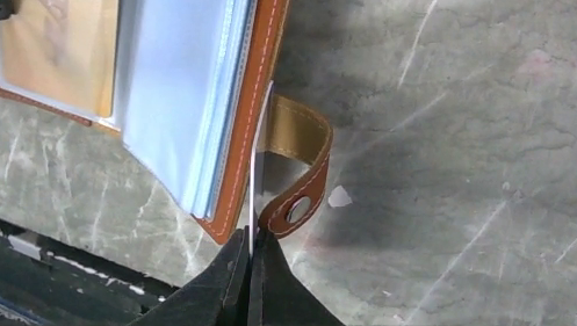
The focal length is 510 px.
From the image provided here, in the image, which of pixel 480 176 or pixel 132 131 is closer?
pixel 480 176

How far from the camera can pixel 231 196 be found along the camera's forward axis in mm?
178

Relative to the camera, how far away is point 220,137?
173 millimetres

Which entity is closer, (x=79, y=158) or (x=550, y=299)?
(x=550, y=299)

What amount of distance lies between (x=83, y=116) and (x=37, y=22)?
0.141 ft

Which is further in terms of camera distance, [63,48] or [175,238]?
[175,238]

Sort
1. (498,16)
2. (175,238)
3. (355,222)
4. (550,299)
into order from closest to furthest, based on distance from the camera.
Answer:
(498,16) → (550,299) → (355,222) → (175,238)

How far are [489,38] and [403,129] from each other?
0.039m

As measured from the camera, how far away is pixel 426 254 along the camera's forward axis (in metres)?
0.186

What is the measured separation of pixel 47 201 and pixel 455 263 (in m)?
0.224

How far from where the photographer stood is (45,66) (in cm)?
21.7

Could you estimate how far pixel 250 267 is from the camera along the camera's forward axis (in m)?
0.110

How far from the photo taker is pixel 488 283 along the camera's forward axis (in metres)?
0.178

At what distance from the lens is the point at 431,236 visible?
18.2 cm

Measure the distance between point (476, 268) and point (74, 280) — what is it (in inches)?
9.11

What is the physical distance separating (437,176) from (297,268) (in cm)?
7.4

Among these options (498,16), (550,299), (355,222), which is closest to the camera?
(498,16)

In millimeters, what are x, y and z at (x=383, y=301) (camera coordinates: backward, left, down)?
(-202, -38, 55)

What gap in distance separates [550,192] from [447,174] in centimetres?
3.1

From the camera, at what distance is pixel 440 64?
6.33 inches

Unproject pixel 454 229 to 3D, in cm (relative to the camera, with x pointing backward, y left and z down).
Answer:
(-17.7, -5.8, 2.3)

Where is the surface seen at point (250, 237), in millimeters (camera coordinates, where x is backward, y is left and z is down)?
(-133, 10, 20)

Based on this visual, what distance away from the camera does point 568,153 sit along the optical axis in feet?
0.502
